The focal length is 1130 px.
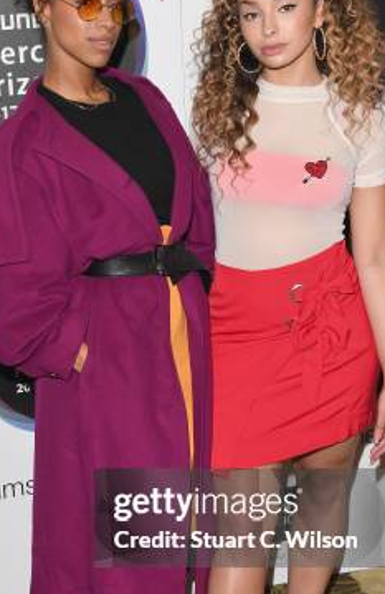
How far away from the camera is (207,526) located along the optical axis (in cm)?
257

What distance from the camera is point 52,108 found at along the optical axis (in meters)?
2.34

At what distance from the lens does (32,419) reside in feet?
9.76

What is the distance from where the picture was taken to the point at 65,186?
2295mm

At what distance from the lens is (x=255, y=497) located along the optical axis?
244cm

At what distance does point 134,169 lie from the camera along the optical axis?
2353 mm

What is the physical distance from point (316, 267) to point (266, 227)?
0.47 feet

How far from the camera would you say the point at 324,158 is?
238cm

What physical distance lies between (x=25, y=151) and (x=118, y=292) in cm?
35

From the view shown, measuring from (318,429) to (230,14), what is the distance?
916 millimetres

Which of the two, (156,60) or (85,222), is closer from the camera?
(85,222)

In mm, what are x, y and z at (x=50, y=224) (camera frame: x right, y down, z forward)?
(-287, -147, 2282)

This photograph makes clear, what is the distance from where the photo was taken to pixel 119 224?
2.33 metres

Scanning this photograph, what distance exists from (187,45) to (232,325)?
0.76m

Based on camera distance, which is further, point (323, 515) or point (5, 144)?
point (323, 515)

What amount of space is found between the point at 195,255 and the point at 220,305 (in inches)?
5.3

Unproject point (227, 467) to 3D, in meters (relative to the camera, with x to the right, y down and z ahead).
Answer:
(0.08, 0.37, 2.46)

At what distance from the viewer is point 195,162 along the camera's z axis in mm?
2462

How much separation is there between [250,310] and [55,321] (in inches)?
17.3

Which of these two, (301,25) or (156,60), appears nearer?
(301,25)

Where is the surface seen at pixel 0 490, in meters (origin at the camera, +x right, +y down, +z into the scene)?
(-0.51, 0.52, 2.98)
